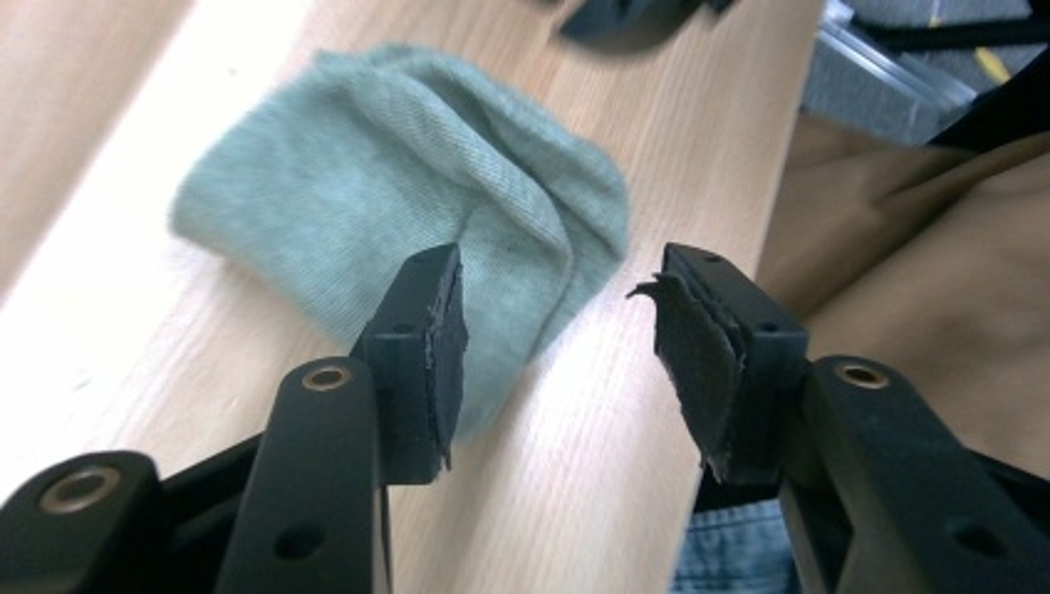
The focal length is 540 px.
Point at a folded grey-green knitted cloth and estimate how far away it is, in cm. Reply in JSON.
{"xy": [409, 211], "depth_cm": 12.7}
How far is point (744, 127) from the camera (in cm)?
18.1
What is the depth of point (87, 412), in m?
0.119
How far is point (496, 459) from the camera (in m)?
0.141
